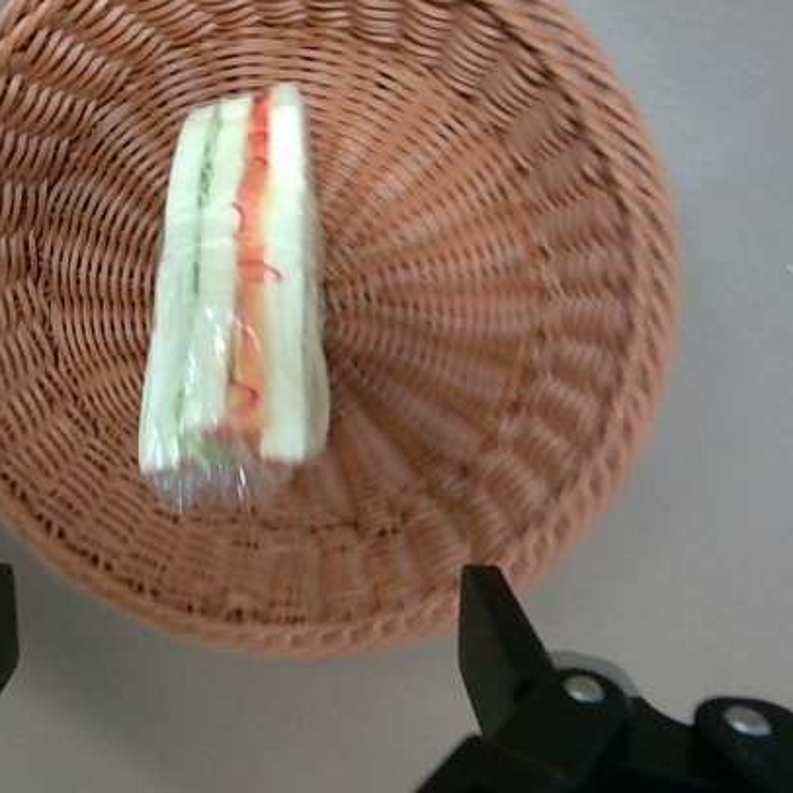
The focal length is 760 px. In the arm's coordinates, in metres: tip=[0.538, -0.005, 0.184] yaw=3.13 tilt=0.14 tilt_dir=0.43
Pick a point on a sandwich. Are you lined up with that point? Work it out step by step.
Sandwich: pixel (237, 295)
Spot straight below the gripper: (283, 465)
Offset right in the image ≈ -0.018 m
Offset up in the image ≈ 0.046 m
Image right, in the arm's axes = (cos(yaw), sin(yaw)) = (cos(3.13), sin(3.13)) = (-1.000, 0.012)
Image up, in the arm's axes = (-sin(yaw), cos(yaw)) = (-0.012, -1.000)
Move = offset right × image right + offset up × image up = -0.018 × (-1.000, 0.012) + 0.046 × (-0.012, -1.000) = (0.017, -0.046) m
Target = tip + move = (0.538, -0.005) + (0.017, -0.046) = (0.555, -0.051) m
Distance to move = √(0.017² + (-0.046)²) = 0.049 m
Lined up (within 0.02 m)? 0.049 ≥ 0.02, so no
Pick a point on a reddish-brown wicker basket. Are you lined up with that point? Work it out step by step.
Reddish-brown wicker basket: pixel (530, 209)
Spot straight below the gripper: (283, 465)
Offset right in the image ≈ 0.085 m
Offset up in the image ≈ 0.068 m
Image right, in the arm's axes = (cos(yaw), sin(yaw)) = (cos(3.13), sin(3.13)) = (-1.000, 0.012)
Image up, in the arm's axes = (-sin(yaw), cos(yaw)) = (-0.012, -1.000)
Move = offset right × image right + offset up × image up = 0.085 × (-1.000, 0.012) + 0.068 × (-0.012, -1.000) = (-0.086, -0.067) m
Target = tip + move = (0.538, -0.005) + (-0.086, -0.067) = (0.452, -0.072) m
Distance to move = √((-0.086)² + (-0.067)²) = 0.109 m
Lined up (within 0.02 m)? 0.109 ≥ 0.02, so no
